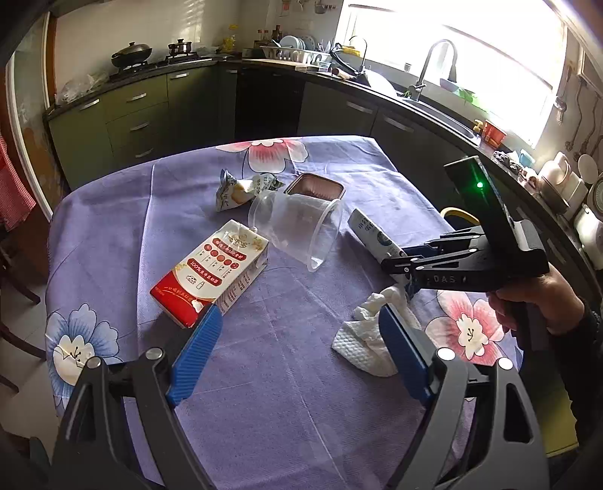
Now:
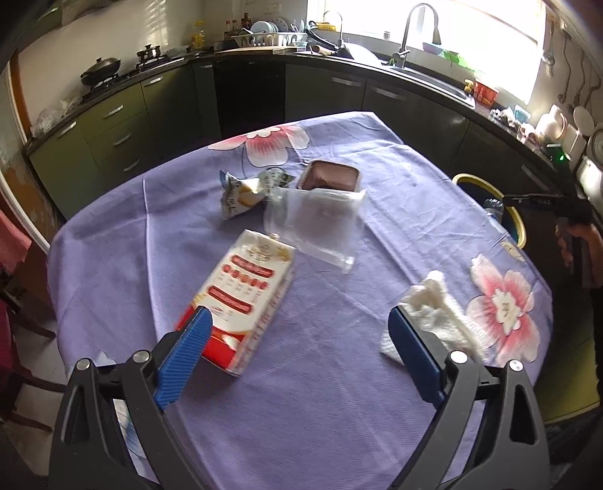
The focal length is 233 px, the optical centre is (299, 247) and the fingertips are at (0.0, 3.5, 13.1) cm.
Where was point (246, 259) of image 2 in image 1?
[225, 243]
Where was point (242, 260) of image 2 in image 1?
[222, 243]
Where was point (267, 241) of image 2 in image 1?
[246, 231]
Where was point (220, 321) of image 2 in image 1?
[192, 288]
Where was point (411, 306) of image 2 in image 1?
[367, 311]
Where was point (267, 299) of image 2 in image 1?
[235, 278]
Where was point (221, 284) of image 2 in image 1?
[200, 259]
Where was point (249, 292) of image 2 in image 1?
[222, 269]
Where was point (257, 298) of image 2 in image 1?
[227, 274]
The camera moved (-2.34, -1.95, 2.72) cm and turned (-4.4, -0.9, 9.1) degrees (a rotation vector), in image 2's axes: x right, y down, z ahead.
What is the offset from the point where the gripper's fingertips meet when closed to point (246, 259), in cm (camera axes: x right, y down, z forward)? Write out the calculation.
Match in image 1: (225, 243)
Lens distortion: small
Without the rotation = (225, 243) rotated by (4.4, 0.9, -9.1) degrees = (228, 237)
Parallax in y = 237 - 259 = -22 px
Pixels from centre = 237 - 247 = -10 px
Depth = (focal length * move down - pixels from centre * move ahead) / parallax = (233 * (-1.95) - (-10) * 2.72) / (-22) = (-454.35 - (-27.2)) / (-22) = -427.15 / (-22) = 19.4 cm
Right of the camera = (x - centre x) * depth / focal length = (246 - 299) * 19.4 / 233 = -4.4 cm
Down from the camera = (y - centre y) * depth / focal length = (259 - 247) * 19.4 / 233 = 1.0 cm
From the fingertips = (right, down, depth) - fingertips = (-4.4, 1.0, 19.4) - (0.0, 3.5, 13.1) = (-4.4, -2.5, 6.3) cm
Would closing now pinch that exact spot? no
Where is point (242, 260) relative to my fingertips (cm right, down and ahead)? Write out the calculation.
Match in image 1: (222, 243)
Lens distortion: small
Without the rotation = (222, 243) rotated by (4.4, 0.9, -9.1) degrees = (225, 237)
Parallax in y = 237 - 260 = -23 px
Pixels from centre = 237 - 247 = -10 px
Depth = (focal length * move down - pixels from centre * move ahead) / parallax = (233 * (-1.95) - (-10) * 2.72) / (-23) = (-454.35 - (-27.2)) / (-23) = -427.15 / (-23) = 18.6 cm
Right of the camera ≈ -4.7 cm
Down from the camera ≈ 1.1 cm
From the fingertips = (right, down, depth) - fingertips = (-4.7, 1.1, 18.6) - (0.0, 3.5, 13.1) = (-4.7, -2.4, 5.5) cm
Would closing now pinch that exact spot? no
